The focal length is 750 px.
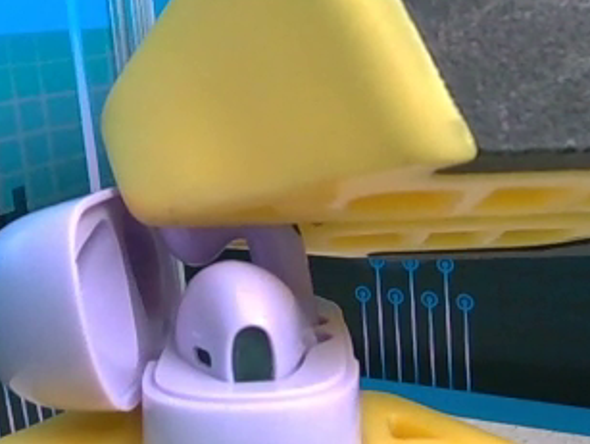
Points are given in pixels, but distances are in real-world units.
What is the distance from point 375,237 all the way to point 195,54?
0.131 feet

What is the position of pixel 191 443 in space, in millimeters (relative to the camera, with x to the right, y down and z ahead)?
(-10, 21, 71)

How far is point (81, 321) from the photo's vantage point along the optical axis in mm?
77

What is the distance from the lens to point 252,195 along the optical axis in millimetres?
70

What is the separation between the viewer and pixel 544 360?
75.8cm

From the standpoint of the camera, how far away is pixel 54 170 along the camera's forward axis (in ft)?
2.535

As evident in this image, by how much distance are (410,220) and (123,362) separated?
34 mm

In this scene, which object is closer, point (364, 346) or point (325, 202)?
point (325, 202)

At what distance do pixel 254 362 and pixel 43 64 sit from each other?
744mm

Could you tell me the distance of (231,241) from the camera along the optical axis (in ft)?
0.289

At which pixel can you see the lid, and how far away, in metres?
[45, 323], 0.078 metres

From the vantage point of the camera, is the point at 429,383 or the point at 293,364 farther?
the point at 429,383

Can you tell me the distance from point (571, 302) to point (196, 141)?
2.352ft

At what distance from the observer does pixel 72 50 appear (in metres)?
0.786

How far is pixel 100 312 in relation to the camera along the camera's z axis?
0.261 ft

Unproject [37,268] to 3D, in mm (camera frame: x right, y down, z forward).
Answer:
(-27, 5, 78)

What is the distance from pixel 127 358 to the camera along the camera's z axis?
0.082 metres

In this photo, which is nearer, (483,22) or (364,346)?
(483,22)
